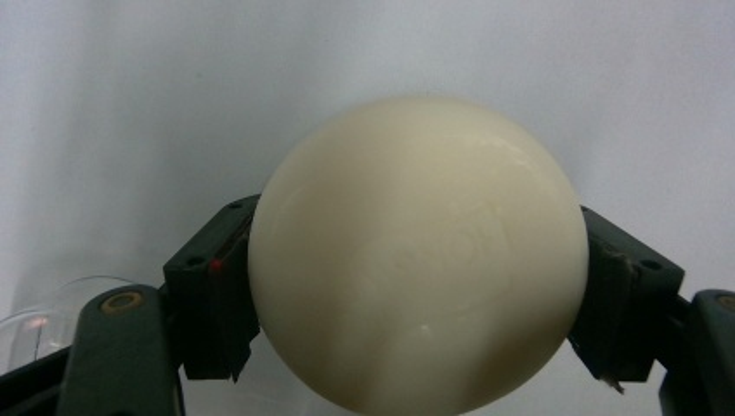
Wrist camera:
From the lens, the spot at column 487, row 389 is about 7.5 centimeters away.
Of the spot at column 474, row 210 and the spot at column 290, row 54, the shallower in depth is the spot at column 474, row 210.
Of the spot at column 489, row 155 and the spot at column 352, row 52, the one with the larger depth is the spot at column 352, row 52.
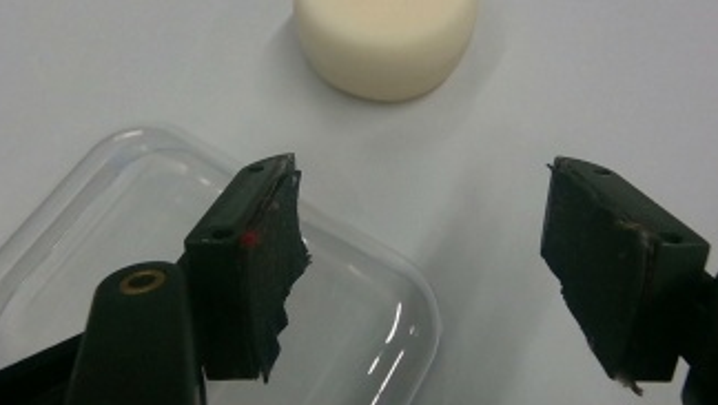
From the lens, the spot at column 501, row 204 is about 16.5 centimeters away.
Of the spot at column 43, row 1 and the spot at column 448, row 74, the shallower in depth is the spot at column 448, row 74.
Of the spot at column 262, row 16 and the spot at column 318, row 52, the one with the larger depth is the spot at column 262, row 16.
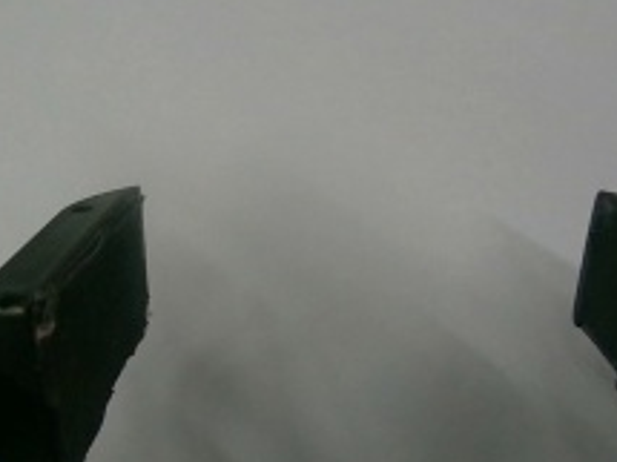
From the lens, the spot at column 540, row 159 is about 16.8 centimeters away.
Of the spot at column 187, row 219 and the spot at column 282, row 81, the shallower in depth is the spot at column 187, row 219.
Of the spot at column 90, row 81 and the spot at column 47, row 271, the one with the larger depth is the spot at column 90, row 81.
